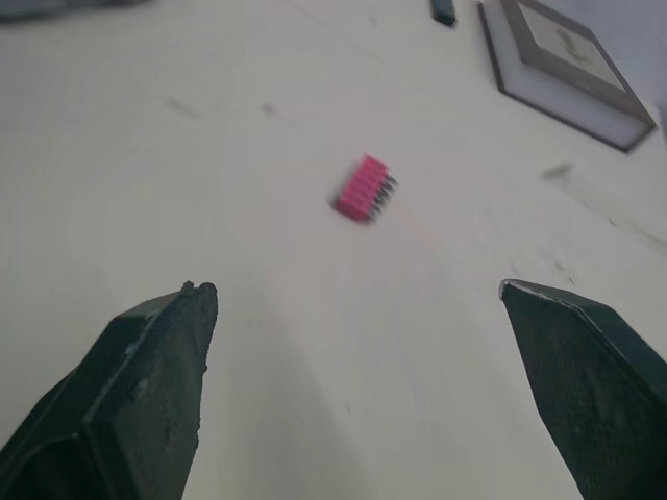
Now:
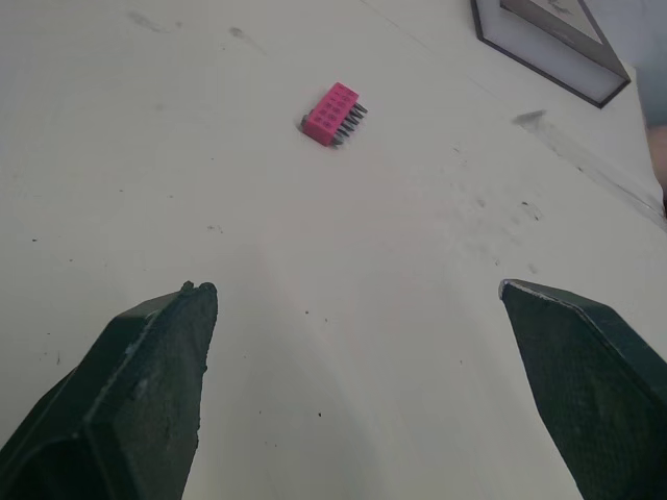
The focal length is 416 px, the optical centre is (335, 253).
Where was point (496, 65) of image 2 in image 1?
[519, 118]
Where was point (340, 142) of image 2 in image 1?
[371, 217]
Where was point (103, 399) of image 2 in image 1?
on the gripper
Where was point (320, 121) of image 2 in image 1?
[352, 198]
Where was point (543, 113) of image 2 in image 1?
[570, 167]
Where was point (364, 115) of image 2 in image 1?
[394, 187]
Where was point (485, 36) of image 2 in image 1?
[506, 89]
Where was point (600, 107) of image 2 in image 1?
[626, 153]
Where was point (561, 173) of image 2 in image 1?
[591, 228]
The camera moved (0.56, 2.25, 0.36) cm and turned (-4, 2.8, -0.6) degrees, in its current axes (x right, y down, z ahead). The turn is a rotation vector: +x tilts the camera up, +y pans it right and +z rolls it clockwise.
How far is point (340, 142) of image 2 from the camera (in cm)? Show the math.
In image 1: (371, 217)
Lens distortion: small
Without the rotation = (371, 217) rotated by (4, -2.8, 0.6) degrees = (351, 188)
Parallax in y = 188 − 142 = 46 px
Pixels from centre = 188 − 253 = -65 px
Depth = (focal length × move down − pixels from centre × move ahead) ÷ parallax = (416 × 2.25 − (-65) × 0.36) ÷ 46 = (936 − (-23.4)) ÷ 46 = 959.4 ÷ 46 = 20.9 cm
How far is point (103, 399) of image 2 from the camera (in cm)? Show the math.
In image 1: it moves with the camera, so can't triangulate
Estimated depth ≈ 5.6 cm
